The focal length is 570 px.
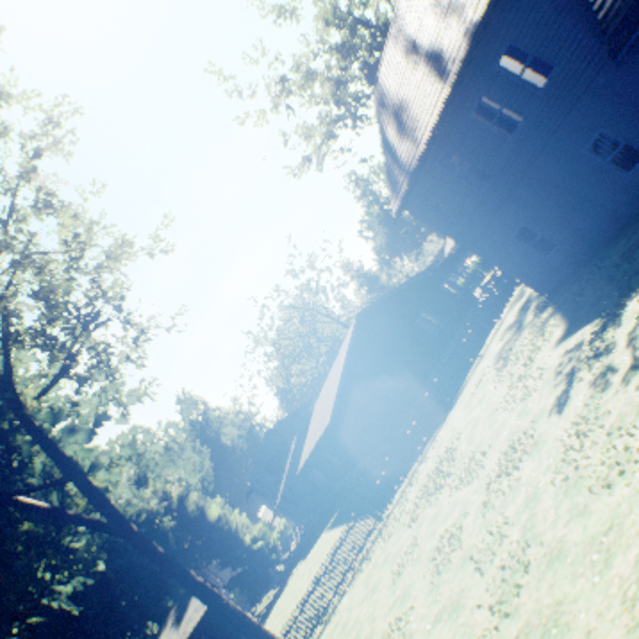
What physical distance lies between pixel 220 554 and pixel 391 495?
109 feet

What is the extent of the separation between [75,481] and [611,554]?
12.4m

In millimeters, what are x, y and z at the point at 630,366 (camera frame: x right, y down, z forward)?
(6049, 923, 11180)

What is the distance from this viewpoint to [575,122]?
16724 mm

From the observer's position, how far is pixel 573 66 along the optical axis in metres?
15.5

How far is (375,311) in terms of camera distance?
116 ft

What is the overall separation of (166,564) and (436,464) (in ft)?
37.3

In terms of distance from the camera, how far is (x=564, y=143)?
1746cm

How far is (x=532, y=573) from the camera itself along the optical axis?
9631 mm

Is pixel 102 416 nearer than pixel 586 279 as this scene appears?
No

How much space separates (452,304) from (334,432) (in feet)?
37.7

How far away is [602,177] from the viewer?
17.6m

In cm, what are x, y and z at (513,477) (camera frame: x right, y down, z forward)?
(453, 370, 1343)

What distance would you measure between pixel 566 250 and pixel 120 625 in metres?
51.6

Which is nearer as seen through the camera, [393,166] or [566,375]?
[566,375]

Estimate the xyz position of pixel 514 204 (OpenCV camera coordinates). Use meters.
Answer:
(6.97, -4.10, 20.48)

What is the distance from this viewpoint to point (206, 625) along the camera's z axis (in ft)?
138

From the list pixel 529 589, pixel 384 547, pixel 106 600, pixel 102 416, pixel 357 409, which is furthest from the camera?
pixel 106 600

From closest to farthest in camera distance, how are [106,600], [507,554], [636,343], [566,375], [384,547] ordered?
[507,554] < [636,343] < [566,375] < [384,547] < [106,600]

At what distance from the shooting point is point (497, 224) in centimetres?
2176

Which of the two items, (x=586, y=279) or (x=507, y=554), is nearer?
(x=507, y=554)

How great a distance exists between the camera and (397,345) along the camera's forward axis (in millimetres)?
34750

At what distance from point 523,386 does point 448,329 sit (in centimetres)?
1834
